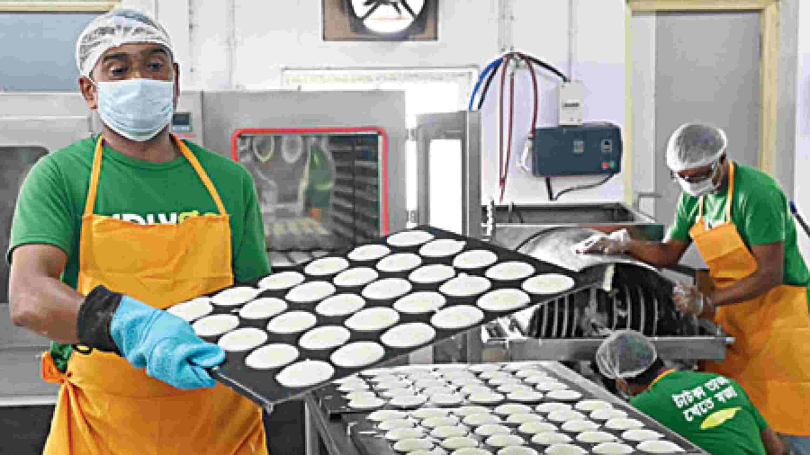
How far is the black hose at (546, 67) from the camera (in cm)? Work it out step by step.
Endpoints: (518, 53), (569, 79)
Real span: about 32.4 cm
Span in pixels = sqrt((569 - 518)^2 + (79 - 53)^2) = 57 px
Focal length: about 870 px
Depth = focal length * real span / span in pixels = 870 * 32.4 / 57 = 494.5 cm
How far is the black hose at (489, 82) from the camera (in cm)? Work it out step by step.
Endpoints: (501, 58), (476, 109)
Real span: about 32.1 cm
Span in pixels = sqrt((501 - 476)^2 + (109 - 58)^2) = 57 px
Depth = focal length * real span / span in pixels = 870 * 32.1 / 57 = 489.9 cm
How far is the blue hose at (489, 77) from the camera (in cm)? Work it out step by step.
Endpoints: (495, 58), (471, 110)
Real span: about 31.8 cm
Span in pixels = sqrt((495 - 471)^2 + (110 - 58)^2) = 57 px
Depth = focal length * real span / span in pixels = 870 * 31.8 / 57 = 485.4 cm
